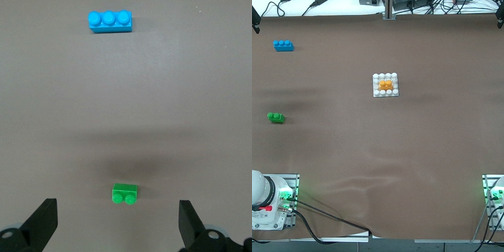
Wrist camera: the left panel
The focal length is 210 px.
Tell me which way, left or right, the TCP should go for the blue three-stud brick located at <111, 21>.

Left

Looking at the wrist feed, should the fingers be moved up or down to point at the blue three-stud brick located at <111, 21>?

Up

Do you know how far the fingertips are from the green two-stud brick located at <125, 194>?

About 369mm

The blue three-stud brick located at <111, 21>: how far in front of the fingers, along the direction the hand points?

About 308mm

